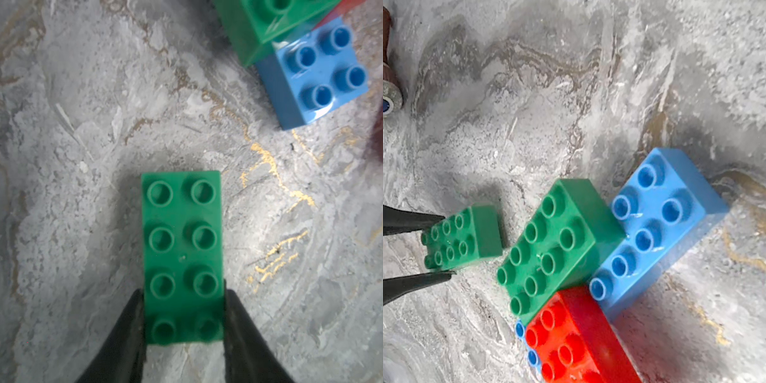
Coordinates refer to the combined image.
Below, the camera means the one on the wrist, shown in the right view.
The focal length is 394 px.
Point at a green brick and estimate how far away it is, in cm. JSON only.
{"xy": [553, 247], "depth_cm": 16.9}
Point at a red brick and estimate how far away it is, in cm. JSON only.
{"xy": [589, 369], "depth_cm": 15.9}
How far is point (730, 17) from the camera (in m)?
0.144
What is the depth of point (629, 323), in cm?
19.1
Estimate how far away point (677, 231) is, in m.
0.144
